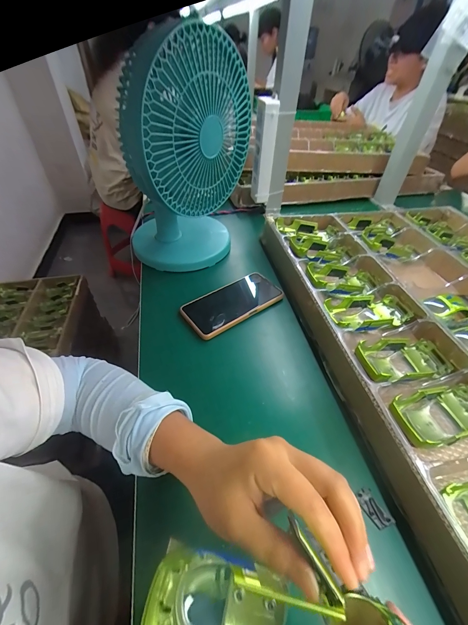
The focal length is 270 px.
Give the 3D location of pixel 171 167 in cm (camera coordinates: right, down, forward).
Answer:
(-8.5, -19.9, 37.0)

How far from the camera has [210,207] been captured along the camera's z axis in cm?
47.2

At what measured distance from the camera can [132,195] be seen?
3.898 feet

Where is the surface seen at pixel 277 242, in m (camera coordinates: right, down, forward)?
(0.086, -0.138, 0.535)

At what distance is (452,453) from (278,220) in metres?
0.47

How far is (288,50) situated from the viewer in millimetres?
474

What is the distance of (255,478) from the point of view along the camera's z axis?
0.523ft

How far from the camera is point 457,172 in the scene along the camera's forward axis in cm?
86.9

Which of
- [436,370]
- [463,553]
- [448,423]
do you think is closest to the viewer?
[463,553]

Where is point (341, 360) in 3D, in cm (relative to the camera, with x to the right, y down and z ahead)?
(13.5, 6.0, 33.7)

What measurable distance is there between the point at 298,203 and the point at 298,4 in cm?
37.2

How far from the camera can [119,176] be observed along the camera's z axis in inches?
44.72

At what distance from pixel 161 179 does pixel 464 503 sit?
49.5cm

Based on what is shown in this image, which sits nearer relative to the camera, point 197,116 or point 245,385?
point 245,385

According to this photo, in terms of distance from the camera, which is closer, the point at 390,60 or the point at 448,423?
the point at 448,423

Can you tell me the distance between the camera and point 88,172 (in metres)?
1.66

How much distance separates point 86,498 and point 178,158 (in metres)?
0.53

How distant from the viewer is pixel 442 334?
1.215 ft

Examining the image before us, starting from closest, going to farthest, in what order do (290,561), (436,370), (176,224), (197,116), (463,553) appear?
(290,561) → (463,553) → (436,370) → (197,116) → (176,224)

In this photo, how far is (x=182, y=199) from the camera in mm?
411

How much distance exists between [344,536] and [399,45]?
1.53 metres

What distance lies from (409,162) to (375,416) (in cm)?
69.0

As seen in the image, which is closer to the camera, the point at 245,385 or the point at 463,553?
the point at 463,553
